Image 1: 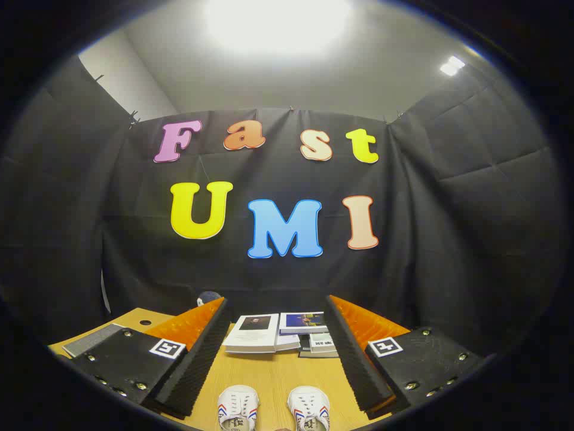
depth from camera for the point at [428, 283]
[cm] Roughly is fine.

It's 69 centimetres away.

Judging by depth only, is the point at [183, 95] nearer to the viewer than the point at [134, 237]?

No.

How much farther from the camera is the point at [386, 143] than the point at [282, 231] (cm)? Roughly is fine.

Looks like 15 centimetres.

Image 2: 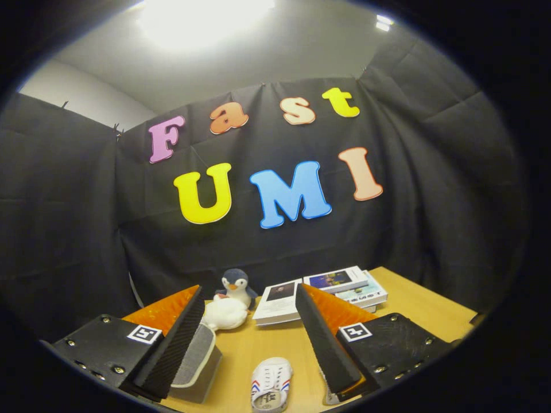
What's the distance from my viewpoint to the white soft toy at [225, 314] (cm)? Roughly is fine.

Approximately 50 centimetres.

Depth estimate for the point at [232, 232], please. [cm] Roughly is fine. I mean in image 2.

91 centimetres or so.

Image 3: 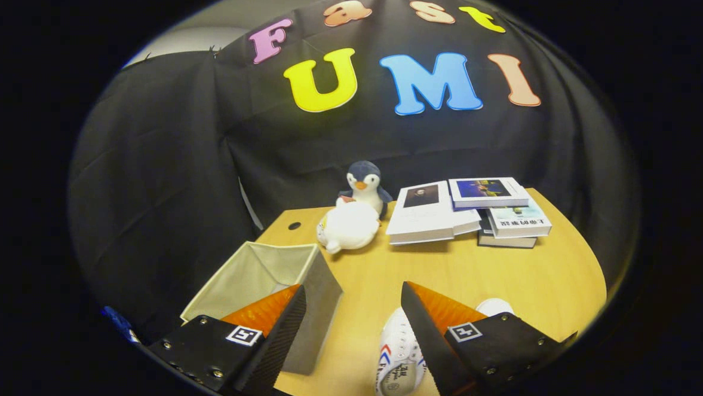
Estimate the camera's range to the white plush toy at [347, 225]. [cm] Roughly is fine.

I'd say 51 centimetres.

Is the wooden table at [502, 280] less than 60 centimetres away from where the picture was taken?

Yes.

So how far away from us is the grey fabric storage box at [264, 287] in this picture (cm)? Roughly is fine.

I'd say 41 centimetres.

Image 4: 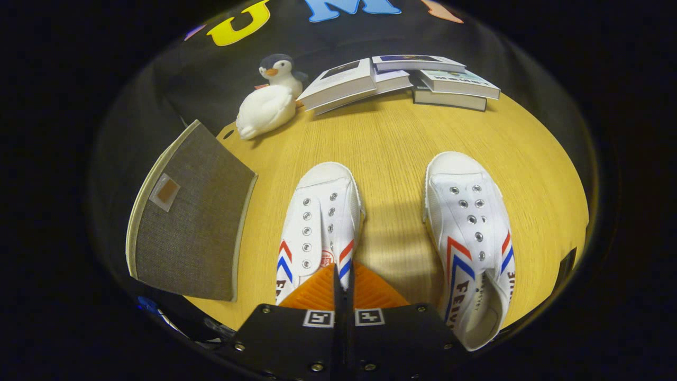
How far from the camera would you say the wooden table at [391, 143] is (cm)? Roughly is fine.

The depth is 25 centimetres.

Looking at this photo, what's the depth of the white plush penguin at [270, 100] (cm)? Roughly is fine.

Maybe 32 centimetres.

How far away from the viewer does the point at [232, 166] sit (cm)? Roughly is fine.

The depth is 25 centimetres.

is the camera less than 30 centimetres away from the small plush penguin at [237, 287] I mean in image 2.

No.

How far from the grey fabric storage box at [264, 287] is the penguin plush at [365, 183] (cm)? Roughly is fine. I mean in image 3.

The distance is about 44 centimetres.

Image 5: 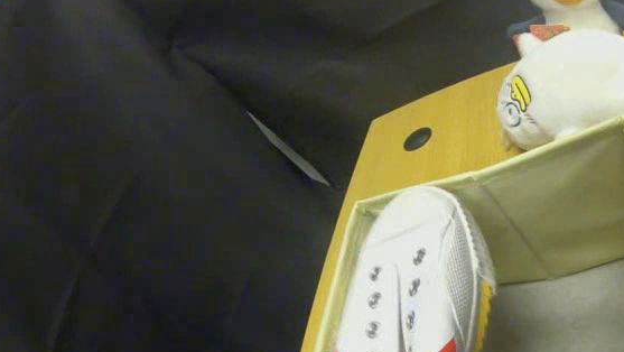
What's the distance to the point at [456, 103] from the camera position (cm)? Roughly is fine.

Approximately 60 centimetres.

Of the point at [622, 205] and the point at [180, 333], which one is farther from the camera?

The point at [180, 333], it's more distant.

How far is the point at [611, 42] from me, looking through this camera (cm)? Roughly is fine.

About 27 centimetres.

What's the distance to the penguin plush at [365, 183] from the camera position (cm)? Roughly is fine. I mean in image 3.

58 centimetres or so.

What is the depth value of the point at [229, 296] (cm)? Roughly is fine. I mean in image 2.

Estimated at 63 centimetres.

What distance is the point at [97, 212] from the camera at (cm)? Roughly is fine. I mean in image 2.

About 72 centimetres from the camera.

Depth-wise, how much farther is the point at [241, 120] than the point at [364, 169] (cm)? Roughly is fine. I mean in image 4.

Roughly 10 centimetres.

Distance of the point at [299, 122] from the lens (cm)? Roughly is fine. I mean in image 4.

The point at [299, 122] sits about 37 centimetres away.

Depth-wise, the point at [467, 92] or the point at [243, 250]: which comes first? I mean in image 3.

That would be the point at [243, 250].

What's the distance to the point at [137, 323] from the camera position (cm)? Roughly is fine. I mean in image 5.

I'd estimate 68 centimetres.

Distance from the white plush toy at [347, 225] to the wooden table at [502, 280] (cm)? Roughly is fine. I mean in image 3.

I get 41 centimetres.

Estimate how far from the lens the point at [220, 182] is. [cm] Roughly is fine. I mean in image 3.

Estimated at 87 centimetres.

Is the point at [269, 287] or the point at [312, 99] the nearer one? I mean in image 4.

It looks like the point at [269, 287] is nearer.

